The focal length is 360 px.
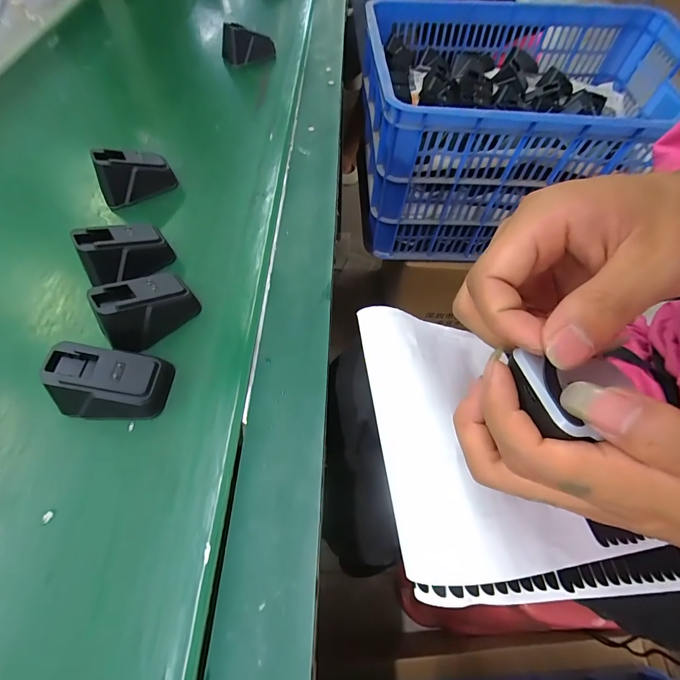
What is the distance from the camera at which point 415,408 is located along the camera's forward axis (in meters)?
0.231

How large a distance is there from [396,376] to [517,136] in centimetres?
49.8

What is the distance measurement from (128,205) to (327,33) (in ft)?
1.369

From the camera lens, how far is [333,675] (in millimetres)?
526

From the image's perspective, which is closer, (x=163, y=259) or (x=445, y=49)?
(x=163, y=259)

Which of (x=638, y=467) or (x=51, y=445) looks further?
(x=51, y=445)

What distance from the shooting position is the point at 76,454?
232mm

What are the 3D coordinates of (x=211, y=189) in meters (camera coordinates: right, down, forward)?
(-0.406, -0.475, 1.138)

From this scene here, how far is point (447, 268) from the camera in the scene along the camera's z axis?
761 millimetres

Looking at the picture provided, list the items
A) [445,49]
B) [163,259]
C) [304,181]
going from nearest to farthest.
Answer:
1. [163,259]
2. [304,181]
3. [445,49]

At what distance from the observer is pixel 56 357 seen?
226mm

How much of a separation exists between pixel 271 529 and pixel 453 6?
93.3cm

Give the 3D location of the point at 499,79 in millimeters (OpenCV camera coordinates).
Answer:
(306, -499, 690)

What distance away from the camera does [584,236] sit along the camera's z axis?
0.149m

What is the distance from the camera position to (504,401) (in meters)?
0.149

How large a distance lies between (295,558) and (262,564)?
18mm

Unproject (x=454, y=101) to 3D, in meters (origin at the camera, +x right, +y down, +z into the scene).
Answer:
(0.208, -0.433, 0.652)

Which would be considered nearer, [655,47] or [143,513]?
[143,513]

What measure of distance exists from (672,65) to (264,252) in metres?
0.889

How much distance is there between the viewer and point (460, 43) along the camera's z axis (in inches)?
28.88

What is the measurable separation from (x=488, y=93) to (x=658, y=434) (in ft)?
2.474

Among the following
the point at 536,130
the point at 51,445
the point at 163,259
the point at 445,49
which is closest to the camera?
the point at 51,445

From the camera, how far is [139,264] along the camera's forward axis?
0.977 ft
